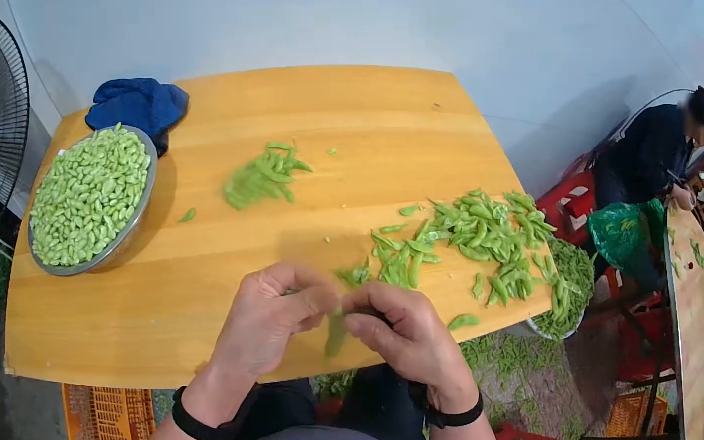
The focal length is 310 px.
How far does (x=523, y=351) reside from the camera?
3.605ft

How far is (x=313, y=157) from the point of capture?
472 mm

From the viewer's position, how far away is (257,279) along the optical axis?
0.770 ft

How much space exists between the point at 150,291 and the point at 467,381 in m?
0.37

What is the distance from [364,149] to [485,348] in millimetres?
1024

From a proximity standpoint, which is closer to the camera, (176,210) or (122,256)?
(122,256)

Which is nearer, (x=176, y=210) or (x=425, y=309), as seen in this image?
(x=425, y=309)

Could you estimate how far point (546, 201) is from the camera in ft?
5.37

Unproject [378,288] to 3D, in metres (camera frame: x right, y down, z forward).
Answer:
(0.021, 0.053, 0.233)

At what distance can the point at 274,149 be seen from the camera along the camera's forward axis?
0.45 meters

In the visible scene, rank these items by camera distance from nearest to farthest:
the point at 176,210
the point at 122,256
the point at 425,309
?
the point at 425,309 < the point at 122,256 < the point at 176,210

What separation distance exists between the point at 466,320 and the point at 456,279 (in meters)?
0.06

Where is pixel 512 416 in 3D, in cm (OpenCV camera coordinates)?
(70.2, 81.9, 96.9)

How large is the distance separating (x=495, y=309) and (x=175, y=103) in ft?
2.12

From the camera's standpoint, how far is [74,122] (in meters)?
0.47

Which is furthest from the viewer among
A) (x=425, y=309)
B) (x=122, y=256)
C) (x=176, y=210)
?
(x=176, y=210)

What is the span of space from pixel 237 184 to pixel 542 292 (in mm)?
508

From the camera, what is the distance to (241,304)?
22.2cm

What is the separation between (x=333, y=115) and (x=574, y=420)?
1669 millimetres

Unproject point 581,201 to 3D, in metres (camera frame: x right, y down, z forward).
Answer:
(1.338, -0.131, 1.413)

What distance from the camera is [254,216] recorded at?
1.340 feet

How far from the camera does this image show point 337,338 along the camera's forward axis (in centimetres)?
24.3
